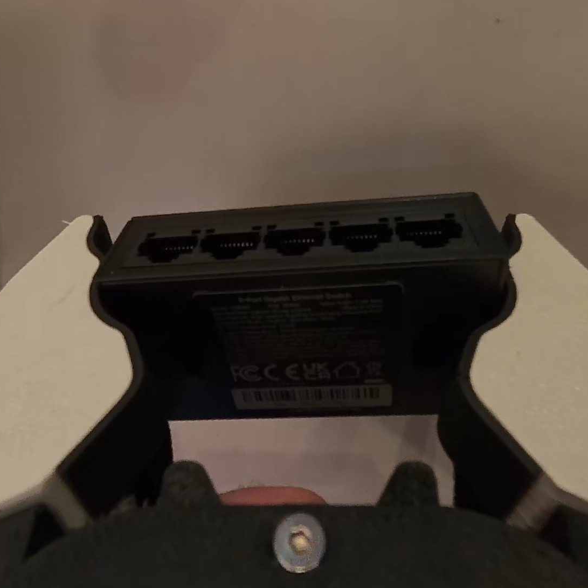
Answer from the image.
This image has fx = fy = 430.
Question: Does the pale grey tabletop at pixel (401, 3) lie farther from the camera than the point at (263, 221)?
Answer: yes

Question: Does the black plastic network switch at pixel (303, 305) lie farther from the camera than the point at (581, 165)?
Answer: no

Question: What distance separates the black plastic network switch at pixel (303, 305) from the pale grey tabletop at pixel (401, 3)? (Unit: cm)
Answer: 16.4 cm

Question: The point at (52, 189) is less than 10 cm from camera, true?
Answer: no

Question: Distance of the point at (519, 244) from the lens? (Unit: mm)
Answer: 103 mm

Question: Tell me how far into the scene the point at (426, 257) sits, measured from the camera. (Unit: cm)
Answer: 8.3 cm

